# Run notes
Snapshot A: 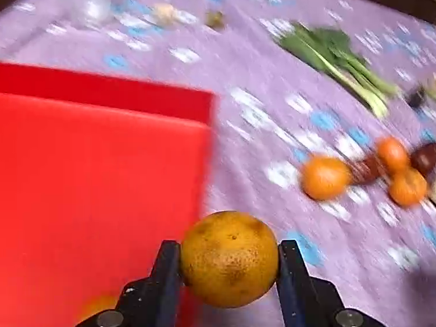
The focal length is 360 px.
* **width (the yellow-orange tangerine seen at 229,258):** 2.9 cm
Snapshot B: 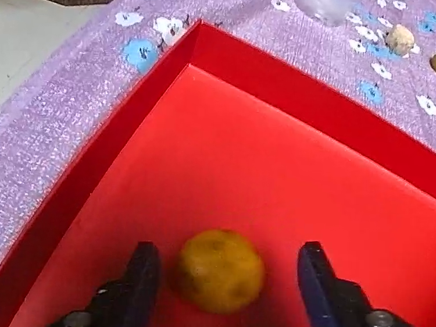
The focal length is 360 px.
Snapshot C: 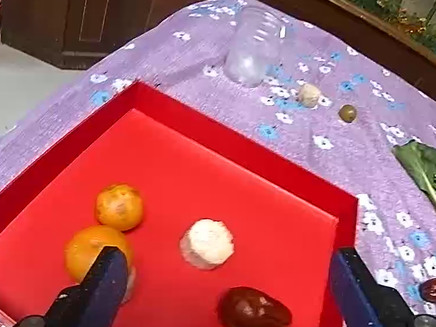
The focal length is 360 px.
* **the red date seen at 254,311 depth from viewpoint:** 20.3 cm
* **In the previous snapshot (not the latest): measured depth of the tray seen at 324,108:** 20.3 cm
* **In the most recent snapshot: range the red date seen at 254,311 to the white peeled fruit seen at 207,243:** 5.6 cm
